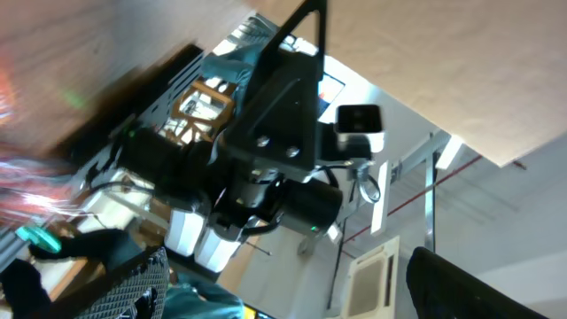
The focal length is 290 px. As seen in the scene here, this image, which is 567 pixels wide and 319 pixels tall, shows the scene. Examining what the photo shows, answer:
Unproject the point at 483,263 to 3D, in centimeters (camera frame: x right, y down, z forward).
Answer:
(194.4, 102.4, 281.1)

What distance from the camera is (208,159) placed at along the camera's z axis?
0.32 metres

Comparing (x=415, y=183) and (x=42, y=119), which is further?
(x=415, y=183)

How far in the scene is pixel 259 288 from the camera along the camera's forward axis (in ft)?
13.57

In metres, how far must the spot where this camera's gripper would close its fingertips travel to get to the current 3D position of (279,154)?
0.10

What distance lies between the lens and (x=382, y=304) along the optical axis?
112.01 inches

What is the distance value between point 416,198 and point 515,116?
3.31 metres

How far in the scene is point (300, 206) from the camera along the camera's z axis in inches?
11.28

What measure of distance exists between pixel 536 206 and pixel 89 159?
3.55m

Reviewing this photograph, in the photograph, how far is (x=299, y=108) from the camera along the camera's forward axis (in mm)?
191

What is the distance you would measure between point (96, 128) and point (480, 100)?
0.79m

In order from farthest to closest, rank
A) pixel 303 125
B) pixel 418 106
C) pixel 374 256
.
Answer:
pixel 374 256 → pixel 418 106 → pixel 303 125

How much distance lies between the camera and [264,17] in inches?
30.39

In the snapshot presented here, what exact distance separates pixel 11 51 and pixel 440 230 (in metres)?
3.93

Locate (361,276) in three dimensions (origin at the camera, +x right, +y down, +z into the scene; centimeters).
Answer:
(86.0, 134.7, 330.1)

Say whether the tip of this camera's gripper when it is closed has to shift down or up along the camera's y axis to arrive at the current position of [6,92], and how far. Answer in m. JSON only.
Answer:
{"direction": "up", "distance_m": 0.082}

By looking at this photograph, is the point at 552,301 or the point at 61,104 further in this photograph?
the point at 552,301

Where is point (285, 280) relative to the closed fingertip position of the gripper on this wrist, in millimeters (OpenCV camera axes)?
(-8, 1773, 4208)

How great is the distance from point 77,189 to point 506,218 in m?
3.58

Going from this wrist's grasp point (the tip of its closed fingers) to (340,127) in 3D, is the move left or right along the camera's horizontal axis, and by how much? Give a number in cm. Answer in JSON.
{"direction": "right", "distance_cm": 4.7}

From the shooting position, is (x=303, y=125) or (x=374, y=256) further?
(x=374, y=256)

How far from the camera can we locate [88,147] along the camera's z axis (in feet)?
1.02

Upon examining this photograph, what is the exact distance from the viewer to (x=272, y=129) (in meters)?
0.19

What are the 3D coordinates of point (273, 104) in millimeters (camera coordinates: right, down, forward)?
(-9, -37, 191)

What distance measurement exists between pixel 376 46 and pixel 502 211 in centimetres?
311.1

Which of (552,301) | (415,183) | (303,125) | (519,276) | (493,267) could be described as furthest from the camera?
(415,183)

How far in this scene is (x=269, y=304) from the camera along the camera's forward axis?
4082mm
